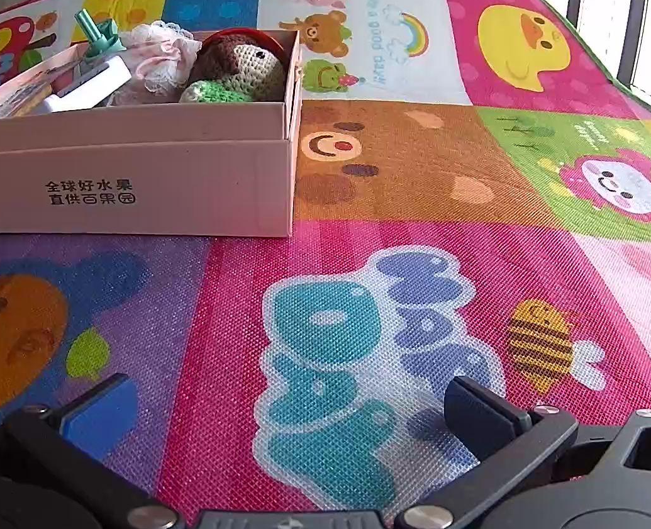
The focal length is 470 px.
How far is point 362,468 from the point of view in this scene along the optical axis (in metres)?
0.13

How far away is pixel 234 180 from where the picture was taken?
0.21 meters

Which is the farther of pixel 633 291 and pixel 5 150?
pixel 633 291

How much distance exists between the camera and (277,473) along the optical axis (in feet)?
0.43

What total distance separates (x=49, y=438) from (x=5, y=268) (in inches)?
6.76

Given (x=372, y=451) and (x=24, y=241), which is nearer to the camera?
(x=372, y=451)

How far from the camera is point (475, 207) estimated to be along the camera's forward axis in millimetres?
261

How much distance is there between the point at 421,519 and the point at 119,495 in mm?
44

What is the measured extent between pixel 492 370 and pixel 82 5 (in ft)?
1.73

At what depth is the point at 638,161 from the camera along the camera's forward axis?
33.1 cm

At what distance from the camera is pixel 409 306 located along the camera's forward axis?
193 millimetres

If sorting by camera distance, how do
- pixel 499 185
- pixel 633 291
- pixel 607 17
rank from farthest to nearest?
pixel 607 17
pixel 499 185
pixel 633 291

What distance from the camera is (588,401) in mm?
155

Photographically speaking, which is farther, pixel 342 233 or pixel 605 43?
pixel 605 43

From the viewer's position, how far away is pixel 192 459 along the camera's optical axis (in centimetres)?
13.3

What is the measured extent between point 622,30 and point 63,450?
9.785ft

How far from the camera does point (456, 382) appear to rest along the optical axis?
0.14 metres

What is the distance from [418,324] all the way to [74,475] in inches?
5.78

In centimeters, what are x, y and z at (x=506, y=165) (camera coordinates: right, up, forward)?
(13.0, 7.0, 31.3)

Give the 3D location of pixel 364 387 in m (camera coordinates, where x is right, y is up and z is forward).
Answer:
(0.014, -0.043, 0.160)

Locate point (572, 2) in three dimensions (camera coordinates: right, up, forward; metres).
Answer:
(1.668, 1.726, 2.439)

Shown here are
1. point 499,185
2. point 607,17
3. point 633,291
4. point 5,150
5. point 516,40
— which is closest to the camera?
point 5,150

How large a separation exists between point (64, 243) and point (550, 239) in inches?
10.32
